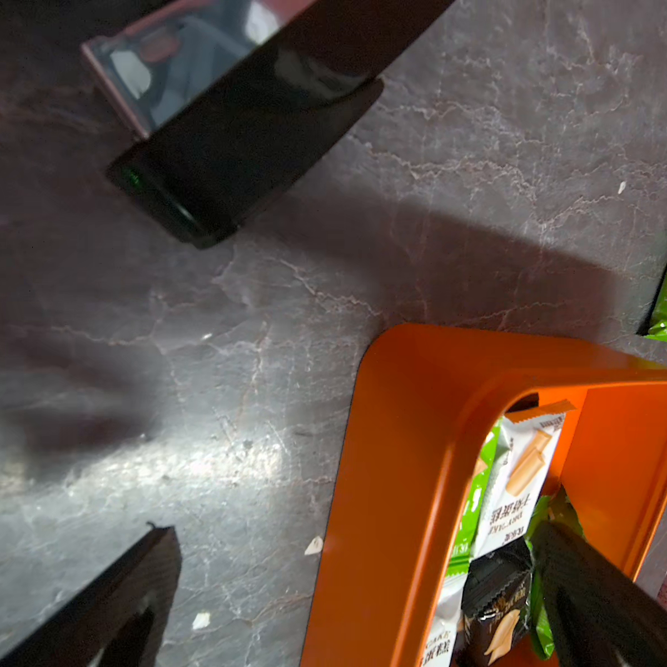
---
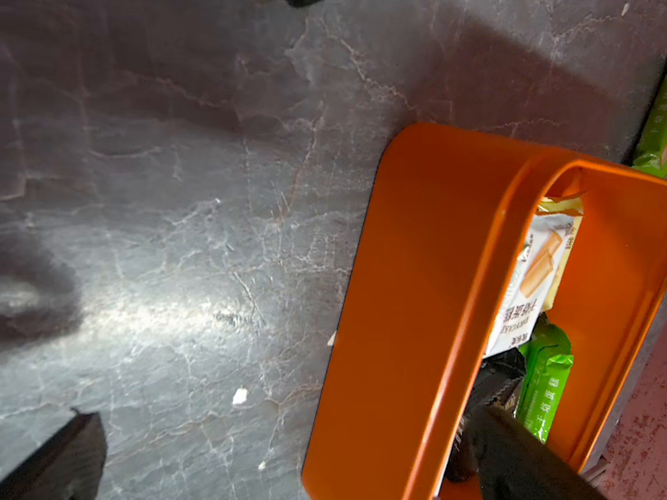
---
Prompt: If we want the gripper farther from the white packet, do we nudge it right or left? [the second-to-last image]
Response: left

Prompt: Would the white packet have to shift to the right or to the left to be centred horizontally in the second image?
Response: left

